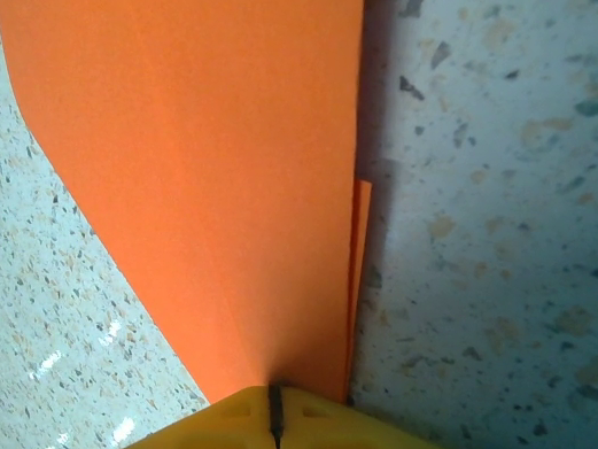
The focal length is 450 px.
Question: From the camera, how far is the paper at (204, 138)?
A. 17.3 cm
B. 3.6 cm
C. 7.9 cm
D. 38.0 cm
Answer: C.

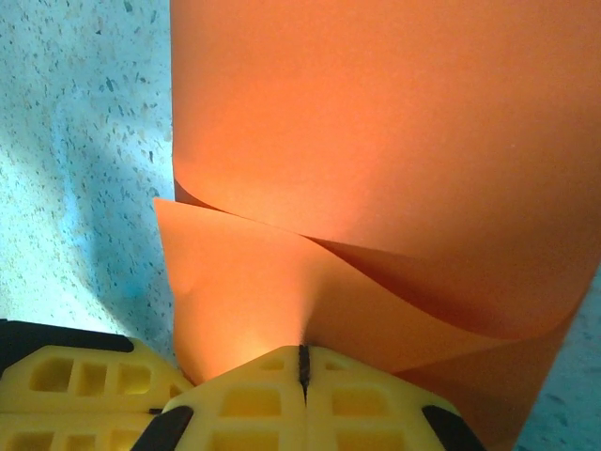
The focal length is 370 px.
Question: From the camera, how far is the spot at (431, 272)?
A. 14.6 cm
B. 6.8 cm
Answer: B.

